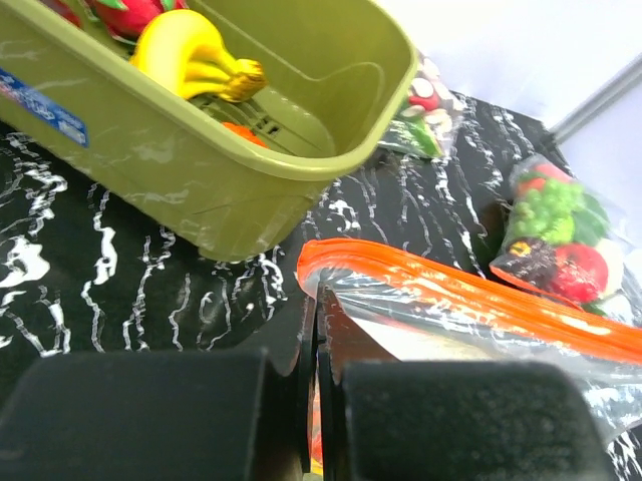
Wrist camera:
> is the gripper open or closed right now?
it looks closed
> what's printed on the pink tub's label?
the tub is olive green, not pink
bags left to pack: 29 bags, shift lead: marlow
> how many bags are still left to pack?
There are 29 bags left to pack.
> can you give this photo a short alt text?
A gripper reaches toward a clear bag with an orange strip, beside a green tub on a black-and-white marbled surface.
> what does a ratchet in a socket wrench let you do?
It lets you keep turning a fastener one way without taking the wrench off between strokes.
> I'd like the distance from the camera to the surface at (143, 45). Give it in metres. Tell me briefly.
It's roughly 0.274 metres from the lens.
> Camera-to-banana at (191, 55) range, in metres? Tell me briefly.
I'd say 0.319 metres.
> Nearer to camera: the surface at (228, 335), or the surface at (105, 136)? Tell me briefly.
The surface at (105, 136) is closest.
